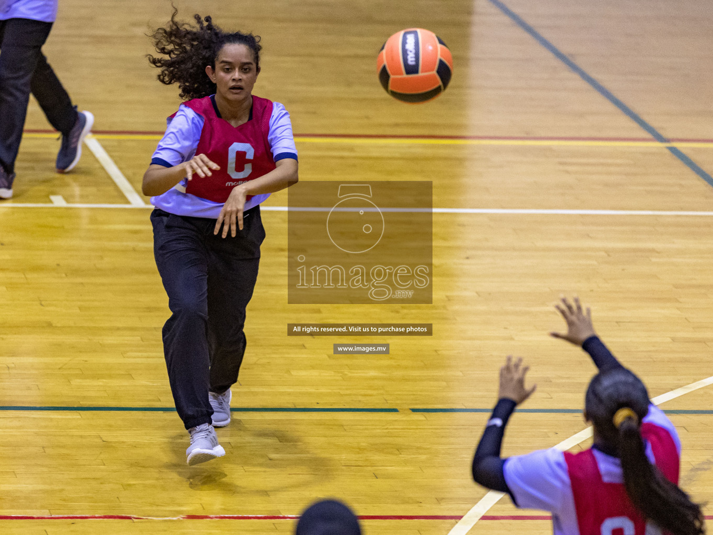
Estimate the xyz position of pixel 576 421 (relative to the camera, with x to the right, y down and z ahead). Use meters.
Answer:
(1.06, 0.74, 9.22)

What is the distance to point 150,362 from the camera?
10010 mm

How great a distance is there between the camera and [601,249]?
42.8 feet

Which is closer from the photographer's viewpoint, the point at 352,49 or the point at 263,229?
the point at 263,229

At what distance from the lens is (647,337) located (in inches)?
429

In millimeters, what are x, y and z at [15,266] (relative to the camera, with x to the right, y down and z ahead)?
(-2125, -5, 11933)

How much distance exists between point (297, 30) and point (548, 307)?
13206 mm

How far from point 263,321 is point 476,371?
1.53 metres

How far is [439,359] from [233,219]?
3196mm

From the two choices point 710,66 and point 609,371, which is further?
point 710,66

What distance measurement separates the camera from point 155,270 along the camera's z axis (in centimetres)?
1206

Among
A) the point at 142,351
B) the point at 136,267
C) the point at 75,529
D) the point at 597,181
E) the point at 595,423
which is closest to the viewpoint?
the point at 595,423

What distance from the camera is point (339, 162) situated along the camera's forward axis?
15563mm

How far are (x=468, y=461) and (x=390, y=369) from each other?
1.67 m

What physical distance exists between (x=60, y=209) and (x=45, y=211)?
0.42 ft

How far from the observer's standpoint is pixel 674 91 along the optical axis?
2037cm

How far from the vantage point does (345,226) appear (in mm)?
13516

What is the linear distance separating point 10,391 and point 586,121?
9889mm

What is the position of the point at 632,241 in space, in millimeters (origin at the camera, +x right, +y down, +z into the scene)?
(1918, -180, 13317)

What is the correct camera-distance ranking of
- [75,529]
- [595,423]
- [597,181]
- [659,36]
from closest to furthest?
[595,423]
[75,529]
[597,181]
[659,36]

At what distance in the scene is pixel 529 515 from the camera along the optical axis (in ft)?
25.5

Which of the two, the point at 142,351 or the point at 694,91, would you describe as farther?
the point at 694,91

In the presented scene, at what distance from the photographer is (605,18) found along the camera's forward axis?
27.2 meters
